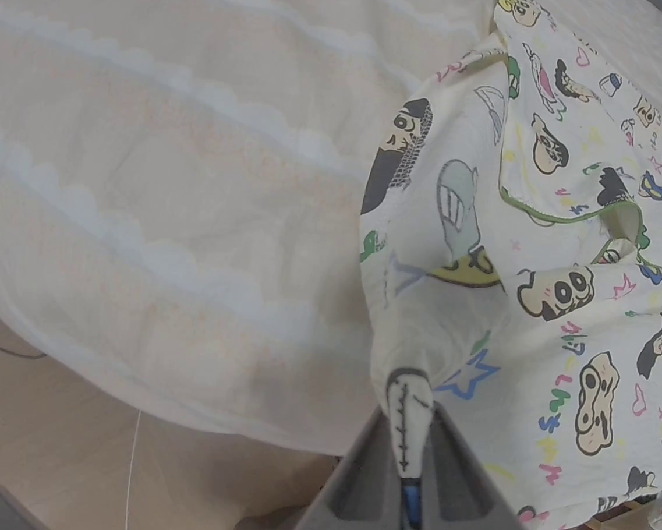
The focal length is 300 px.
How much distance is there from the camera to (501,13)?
0.173m

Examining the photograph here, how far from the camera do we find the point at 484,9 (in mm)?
189

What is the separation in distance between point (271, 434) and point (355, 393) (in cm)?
5.6

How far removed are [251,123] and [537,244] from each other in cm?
15.6

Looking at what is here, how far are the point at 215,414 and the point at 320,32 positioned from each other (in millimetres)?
221

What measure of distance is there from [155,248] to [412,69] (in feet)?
0.564

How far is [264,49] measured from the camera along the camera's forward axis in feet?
0.485

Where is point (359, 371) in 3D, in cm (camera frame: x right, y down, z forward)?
(1.1, 4.5, 12.5)

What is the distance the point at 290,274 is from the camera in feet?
0.416

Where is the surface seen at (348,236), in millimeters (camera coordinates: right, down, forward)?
(7, -12, 133)

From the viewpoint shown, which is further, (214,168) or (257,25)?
(257,25)

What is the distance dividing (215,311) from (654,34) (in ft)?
3.390

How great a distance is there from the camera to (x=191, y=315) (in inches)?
4.77

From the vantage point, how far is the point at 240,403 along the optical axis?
0.133 m

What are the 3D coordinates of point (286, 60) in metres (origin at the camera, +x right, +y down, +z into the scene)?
(-0.030, -0.111, 0.148)

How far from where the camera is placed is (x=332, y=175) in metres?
0.138

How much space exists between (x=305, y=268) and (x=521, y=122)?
15.2 centimetres

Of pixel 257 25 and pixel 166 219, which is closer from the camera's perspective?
pixel 166 219

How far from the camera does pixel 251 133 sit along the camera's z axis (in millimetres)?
136

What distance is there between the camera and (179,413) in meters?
0.164

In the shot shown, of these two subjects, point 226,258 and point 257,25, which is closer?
point 226,258
